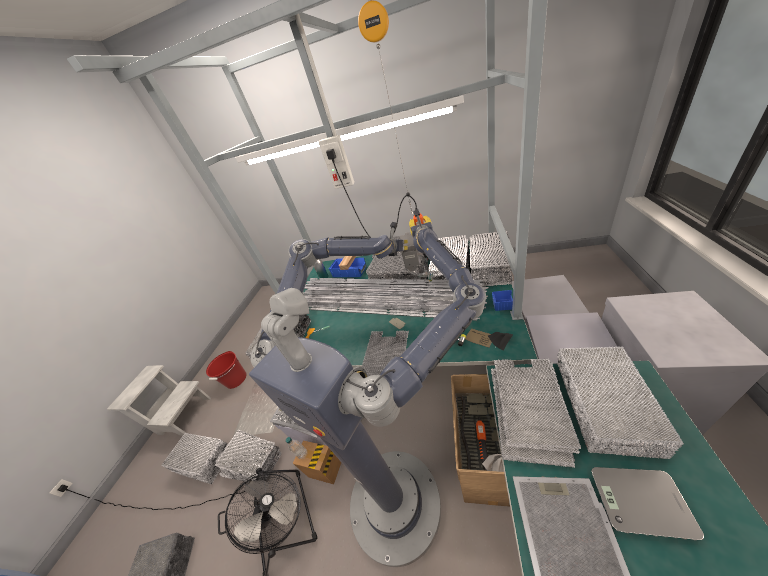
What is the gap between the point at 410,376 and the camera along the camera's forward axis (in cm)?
76.6

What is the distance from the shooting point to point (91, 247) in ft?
7.25

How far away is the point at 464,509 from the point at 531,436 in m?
0.87

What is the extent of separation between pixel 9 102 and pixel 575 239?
15.794ft

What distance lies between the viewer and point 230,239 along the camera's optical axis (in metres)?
3.61

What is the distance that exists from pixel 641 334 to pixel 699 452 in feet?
1.89

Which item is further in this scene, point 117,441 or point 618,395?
point 117,441

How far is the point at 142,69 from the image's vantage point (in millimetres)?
1076

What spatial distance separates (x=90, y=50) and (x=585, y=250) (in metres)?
4.98

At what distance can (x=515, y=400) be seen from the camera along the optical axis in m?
1.15

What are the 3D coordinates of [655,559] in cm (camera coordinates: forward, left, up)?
(76.7, -75.7, -75.7)

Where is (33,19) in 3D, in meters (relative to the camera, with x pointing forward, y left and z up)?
(1.791, 2.281, 1.748)

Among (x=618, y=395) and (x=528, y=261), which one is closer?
(x=618, y=395)

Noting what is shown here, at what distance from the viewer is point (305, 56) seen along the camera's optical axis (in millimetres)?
1084

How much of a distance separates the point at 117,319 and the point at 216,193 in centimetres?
176.2

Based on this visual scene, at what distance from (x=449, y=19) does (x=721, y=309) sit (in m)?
2.73

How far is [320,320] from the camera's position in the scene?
6.249 ft

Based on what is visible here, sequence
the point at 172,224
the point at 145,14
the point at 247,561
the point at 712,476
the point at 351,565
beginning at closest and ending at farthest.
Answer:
the point at 712,476 < the point at 351,565 < the point at 247,561 < the point at 145,14 < the point at 172,224

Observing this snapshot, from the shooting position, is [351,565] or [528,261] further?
[528,261]

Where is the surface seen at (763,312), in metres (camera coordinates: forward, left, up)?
(1.519, -2.095, -0.135)

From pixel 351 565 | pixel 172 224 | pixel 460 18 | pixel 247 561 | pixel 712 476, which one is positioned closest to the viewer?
pixel 712 476

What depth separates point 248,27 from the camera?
0.95 m

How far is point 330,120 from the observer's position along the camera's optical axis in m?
1.20
